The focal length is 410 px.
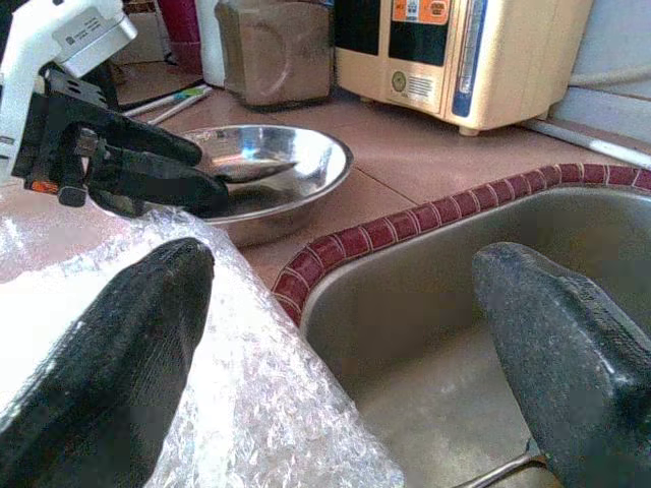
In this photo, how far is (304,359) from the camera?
0.13 meters

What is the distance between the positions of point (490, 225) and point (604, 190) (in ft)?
0.35

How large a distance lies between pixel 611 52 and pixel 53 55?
448mm

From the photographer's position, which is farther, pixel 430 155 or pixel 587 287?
pixel 430 155

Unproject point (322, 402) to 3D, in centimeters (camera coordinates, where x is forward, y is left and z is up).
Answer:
(11.8, 0.0, -4.8)

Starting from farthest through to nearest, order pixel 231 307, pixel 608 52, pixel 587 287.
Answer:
1. pixel 608 52
2. pixel 231 307
3. pixel 587 287

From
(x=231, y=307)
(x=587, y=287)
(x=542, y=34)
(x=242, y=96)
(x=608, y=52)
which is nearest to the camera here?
(x=587, y=287)

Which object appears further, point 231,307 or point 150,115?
point 150,115

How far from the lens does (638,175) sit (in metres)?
0.32

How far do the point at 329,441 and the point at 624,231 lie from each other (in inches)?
12.97

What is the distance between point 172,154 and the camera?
255 millimetres

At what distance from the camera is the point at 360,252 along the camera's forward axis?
9.77 inches

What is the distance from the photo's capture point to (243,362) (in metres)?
0.13

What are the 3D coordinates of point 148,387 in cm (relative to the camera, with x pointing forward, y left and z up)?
(6.4, 2.8, -2.4)

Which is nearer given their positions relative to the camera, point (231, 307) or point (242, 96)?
point (231, 307)

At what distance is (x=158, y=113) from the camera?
470mm

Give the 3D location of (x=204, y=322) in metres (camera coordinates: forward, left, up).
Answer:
(0.095, 0.028, -0.020)

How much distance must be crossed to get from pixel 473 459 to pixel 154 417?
289mm

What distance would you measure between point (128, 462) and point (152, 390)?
10 mm

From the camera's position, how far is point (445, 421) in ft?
1.02

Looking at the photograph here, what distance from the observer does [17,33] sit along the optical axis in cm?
18.1

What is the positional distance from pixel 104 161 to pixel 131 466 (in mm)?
173

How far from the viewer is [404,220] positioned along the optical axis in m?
0.27
